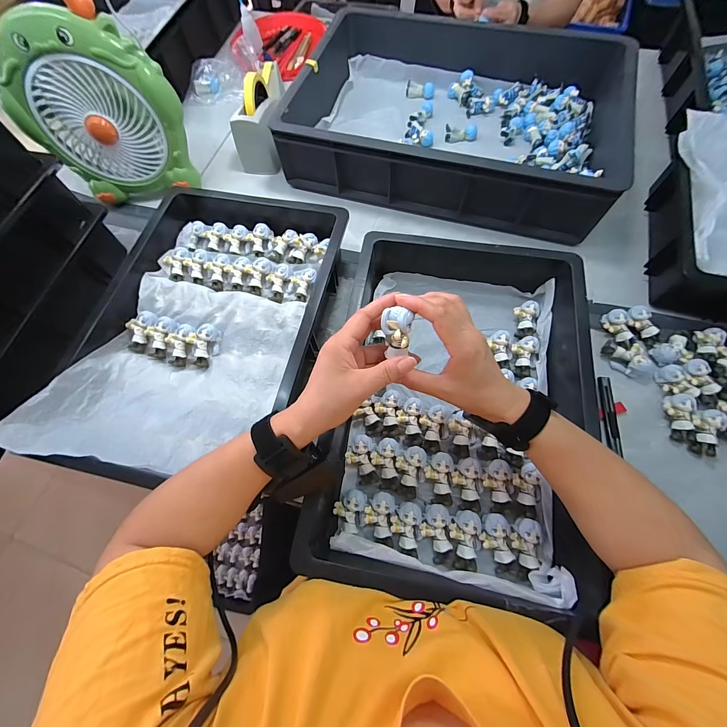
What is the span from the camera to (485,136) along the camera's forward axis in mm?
665

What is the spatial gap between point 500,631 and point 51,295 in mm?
718

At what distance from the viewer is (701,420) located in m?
0.407

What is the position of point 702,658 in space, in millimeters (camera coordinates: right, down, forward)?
(207, 180, 191)

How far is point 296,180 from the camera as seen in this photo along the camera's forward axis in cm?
64.1

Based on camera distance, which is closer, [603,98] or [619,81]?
[619,81]

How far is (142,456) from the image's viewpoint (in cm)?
40.0

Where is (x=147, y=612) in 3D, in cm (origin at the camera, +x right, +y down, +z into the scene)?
(-15.4, 17.7, 22.3)

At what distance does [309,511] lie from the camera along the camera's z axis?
1.102 ft

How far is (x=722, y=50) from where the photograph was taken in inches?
25.64

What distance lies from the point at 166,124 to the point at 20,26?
7.24 inches

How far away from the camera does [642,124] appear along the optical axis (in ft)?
2.301

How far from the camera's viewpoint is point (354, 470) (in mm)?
426

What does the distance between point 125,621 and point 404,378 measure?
0.905ft

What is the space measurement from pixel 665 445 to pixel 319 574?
478 millimetres

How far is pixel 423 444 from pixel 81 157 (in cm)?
82.0

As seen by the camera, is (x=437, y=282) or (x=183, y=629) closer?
(x=183, y=629)

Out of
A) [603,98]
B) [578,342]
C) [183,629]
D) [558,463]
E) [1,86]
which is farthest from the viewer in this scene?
[603,98]

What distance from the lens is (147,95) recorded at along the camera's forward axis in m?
0.519

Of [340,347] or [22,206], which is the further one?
[22,206]

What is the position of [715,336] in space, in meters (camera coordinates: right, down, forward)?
(0.507, -0.039, 0.450)

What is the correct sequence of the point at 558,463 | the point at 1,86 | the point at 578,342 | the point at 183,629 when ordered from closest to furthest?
the point at 183,629
the point at 558,463
the point at 578,342
the point at 1,86

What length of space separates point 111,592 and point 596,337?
0.659 m
